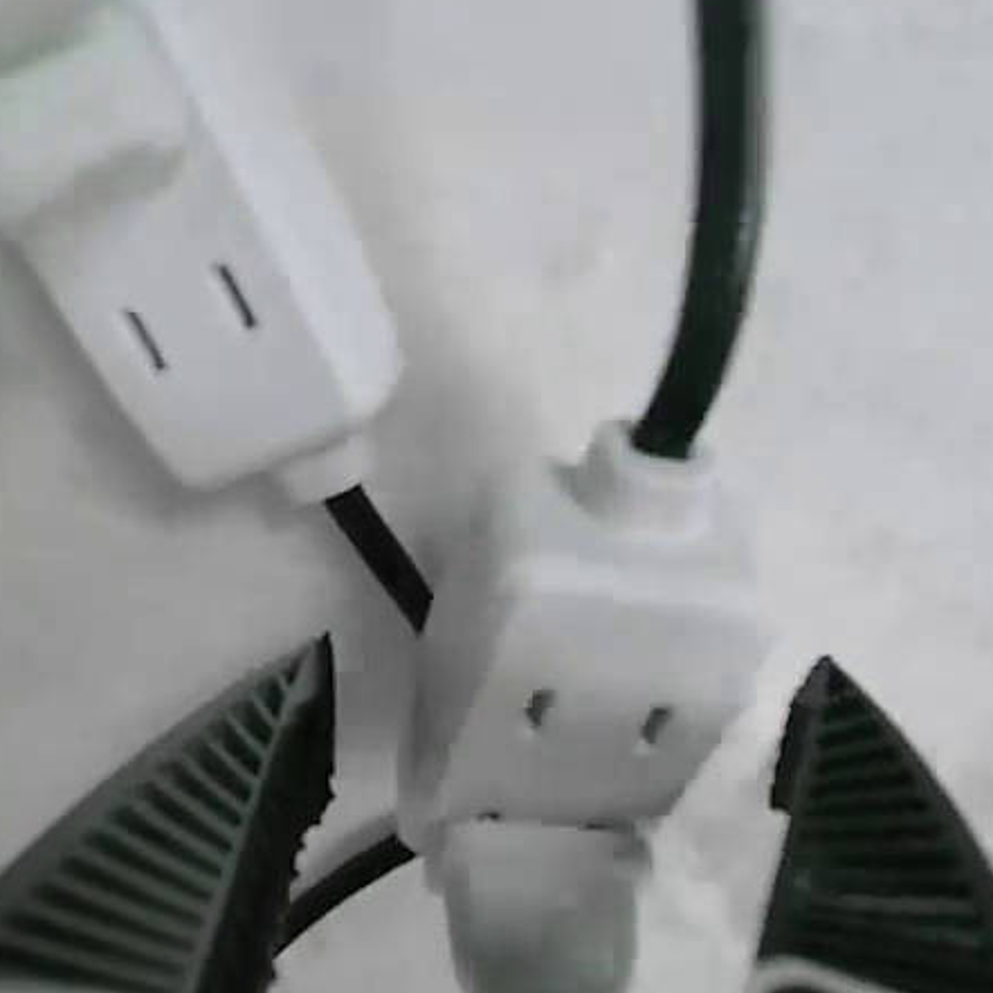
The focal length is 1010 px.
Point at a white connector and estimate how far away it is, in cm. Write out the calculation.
Location: (144, 165)
Opposite edges: (5, 80), (250, 474)
Span in pixels = sqrt((250 - 5)^2 + (474 - 80)^2) = 464 px
Actual span: about 4.6 cm
Distance from the camera = focal length * actual span / span in pixels = 1010 * 4.6 / 464 = 10.0 cm
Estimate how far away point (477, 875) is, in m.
0.098
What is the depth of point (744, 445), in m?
0.132
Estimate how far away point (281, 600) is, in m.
0.138
